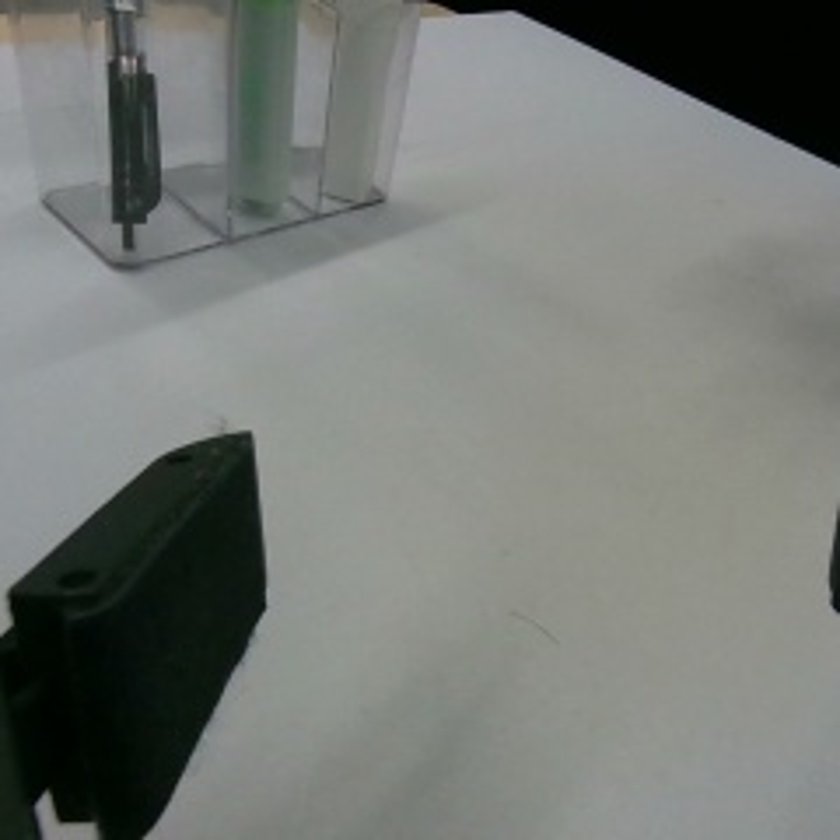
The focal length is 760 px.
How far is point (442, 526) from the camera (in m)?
0.208
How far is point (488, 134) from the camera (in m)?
0.425
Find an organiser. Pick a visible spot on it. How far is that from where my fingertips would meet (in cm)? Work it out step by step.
Where the fingertips would meet: at (554, 471), depth ~ 11.4 cm
Organiser: at (215, 106), depth ~ 24.3 cm
Ahead = object depth - fingertip depth = 24.3 - 11.4 = 12.9 cm
Right of the fingertips ~ -9.8 cm
Down from the fingertips ~ -10.8 cm
Straight-line distance = sqrt(ahead**2 + right**2 + down**2) = sqrt(12.9**2 + (-9.8)**2 + (-10.8)**2) = 19.5 cm
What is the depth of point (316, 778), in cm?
15.2
